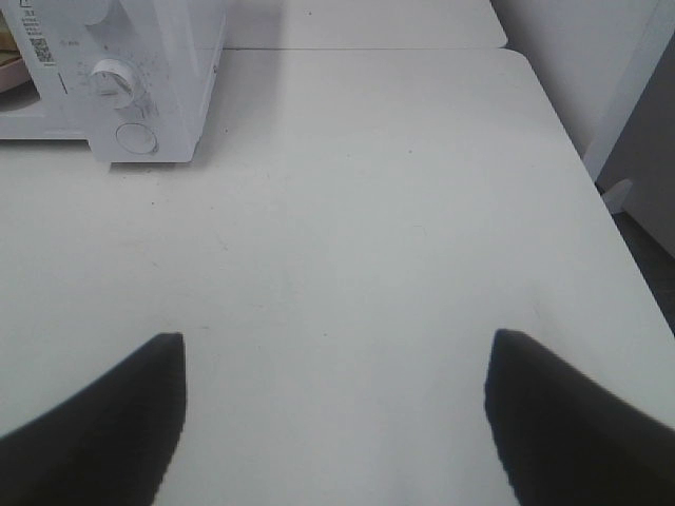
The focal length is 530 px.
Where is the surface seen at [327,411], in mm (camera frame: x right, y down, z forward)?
(-7, 124, 365)

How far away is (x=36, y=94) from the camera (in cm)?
53.7

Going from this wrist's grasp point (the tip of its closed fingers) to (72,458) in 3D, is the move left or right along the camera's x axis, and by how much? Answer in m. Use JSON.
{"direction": "left", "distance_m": 0.035}

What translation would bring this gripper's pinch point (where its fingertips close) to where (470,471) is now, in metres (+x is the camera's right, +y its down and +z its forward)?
(0.085, 0.122, 0.219)

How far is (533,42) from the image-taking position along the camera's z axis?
2.376 ft

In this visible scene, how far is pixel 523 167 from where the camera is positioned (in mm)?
547

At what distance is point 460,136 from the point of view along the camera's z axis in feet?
1.904

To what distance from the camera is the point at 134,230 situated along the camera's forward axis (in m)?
0.480

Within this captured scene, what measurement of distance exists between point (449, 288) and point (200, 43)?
0.356 m

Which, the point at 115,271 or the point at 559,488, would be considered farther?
the point at 115,271

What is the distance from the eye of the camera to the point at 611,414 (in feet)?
0.271

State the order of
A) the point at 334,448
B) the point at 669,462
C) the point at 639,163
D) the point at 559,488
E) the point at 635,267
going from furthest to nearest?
the point at 639,163
the point at 635,267
the point at 334,448
the point at 559,488
the point at 669,462

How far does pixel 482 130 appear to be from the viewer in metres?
0.588

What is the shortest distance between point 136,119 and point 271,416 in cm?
29.0

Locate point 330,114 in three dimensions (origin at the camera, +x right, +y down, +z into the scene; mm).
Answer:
(-8, -136, 605)

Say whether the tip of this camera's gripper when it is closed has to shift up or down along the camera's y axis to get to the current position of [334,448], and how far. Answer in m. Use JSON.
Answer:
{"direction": "down", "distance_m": 0.111}

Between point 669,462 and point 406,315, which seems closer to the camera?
point 669,462

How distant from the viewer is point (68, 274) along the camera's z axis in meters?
0.445

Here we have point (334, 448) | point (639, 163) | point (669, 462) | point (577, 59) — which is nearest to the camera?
point (669, 462)

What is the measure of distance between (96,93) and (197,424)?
0.278 meters

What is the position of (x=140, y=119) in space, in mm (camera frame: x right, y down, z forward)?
(-177, -102, 479)

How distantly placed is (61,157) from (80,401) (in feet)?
1.735

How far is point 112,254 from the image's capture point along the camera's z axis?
0.461m

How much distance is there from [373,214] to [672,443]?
42.3cm

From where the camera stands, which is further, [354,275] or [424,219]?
[424,219]

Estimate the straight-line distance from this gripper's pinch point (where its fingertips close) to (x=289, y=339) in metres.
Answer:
0.290

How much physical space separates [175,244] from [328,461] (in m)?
0.233
